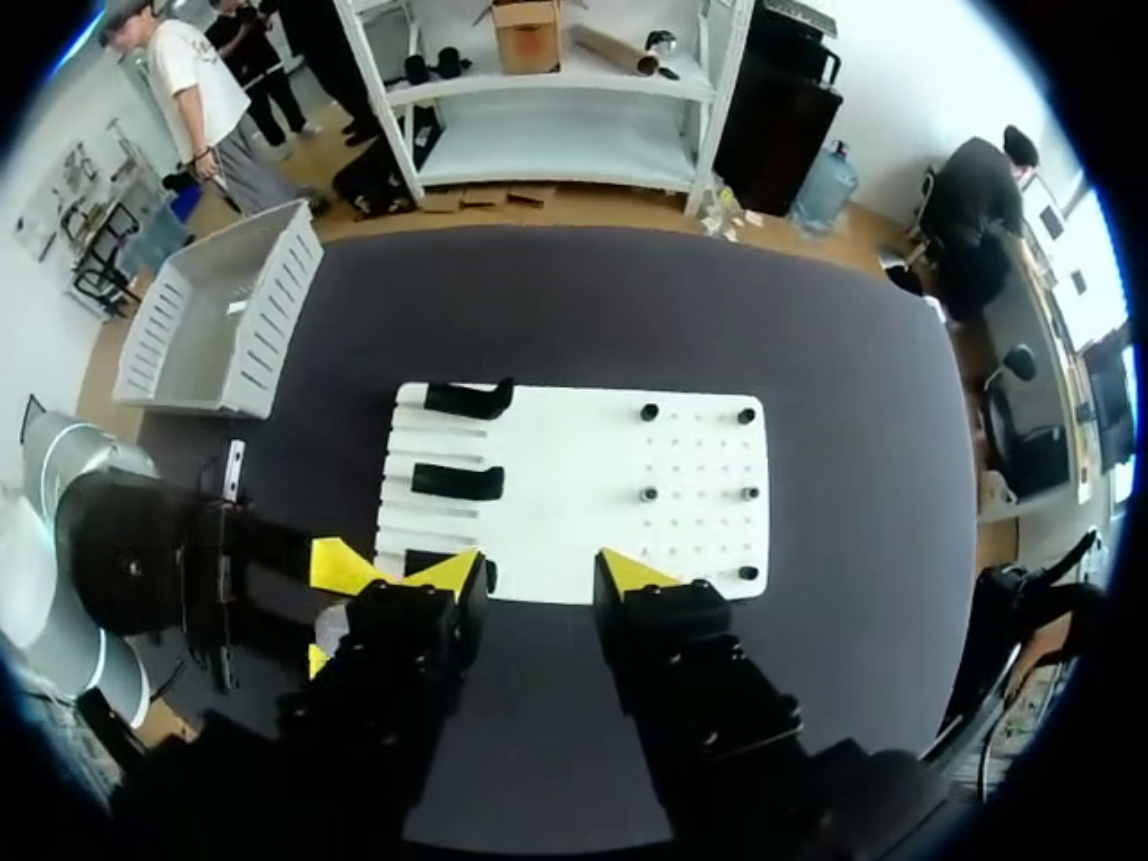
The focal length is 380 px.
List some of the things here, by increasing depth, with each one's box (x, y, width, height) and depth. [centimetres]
- white pegboard: [375, 384, 395, 220]; 26.4 cm
- blue water bottle: [791, 140, 66, 95]; 98.4 cm
- cardboard box: [508, 185, 50, 23]; 130.0 cm
- cardboard box: [461, 183, 47, 25]; 131.3 cm
- cardboard box: [422, 188, 43, 25]; 132.6 cm

